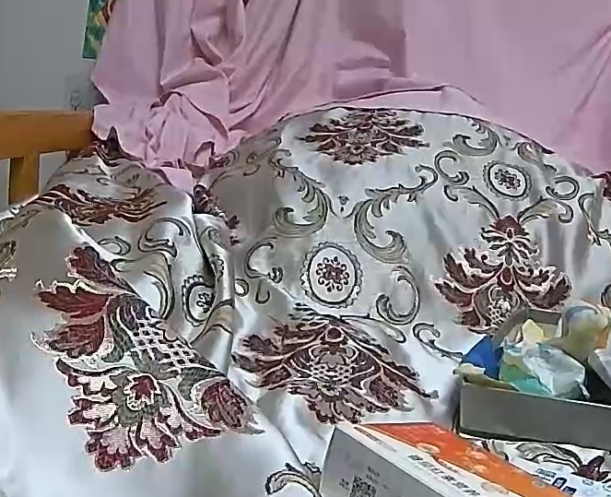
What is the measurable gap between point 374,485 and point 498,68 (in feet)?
3.307

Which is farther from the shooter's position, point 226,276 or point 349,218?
point 349,218

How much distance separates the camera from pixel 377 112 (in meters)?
0.973

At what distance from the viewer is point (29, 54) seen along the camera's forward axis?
1.349 meters

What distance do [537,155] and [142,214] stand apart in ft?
1.850

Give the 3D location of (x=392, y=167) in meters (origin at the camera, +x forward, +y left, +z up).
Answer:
(0.836, -0.103, 0.100)

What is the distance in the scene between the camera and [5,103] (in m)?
1.363

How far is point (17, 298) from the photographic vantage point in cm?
35.4

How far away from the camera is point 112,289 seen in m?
0.363

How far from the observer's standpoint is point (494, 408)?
47.1cm

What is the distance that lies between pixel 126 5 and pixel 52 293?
3.345 ft

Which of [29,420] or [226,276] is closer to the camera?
[29,420]

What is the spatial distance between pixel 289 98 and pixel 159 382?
950 mm

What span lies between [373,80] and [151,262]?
76.6 cm

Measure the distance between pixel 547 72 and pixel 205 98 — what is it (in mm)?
604

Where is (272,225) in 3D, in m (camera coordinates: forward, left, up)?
(0.754, 0.036, 0.025)

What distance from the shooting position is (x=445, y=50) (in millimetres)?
1166

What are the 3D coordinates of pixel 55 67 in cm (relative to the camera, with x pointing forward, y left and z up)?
(134.4, 52.6, 38.7)

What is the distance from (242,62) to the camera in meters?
1.198

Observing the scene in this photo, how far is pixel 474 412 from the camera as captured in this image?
1.568 ft

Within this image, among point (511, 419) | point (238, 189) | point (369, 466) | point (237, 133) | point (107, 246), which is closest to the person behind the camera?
point (369, 466)

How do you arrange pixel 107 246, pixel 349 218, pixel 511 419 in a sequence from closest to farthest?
pixel 511 419
pixel 107 246
pixel 349 218

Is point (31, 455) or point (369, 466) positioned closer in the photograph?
point (31, 455)
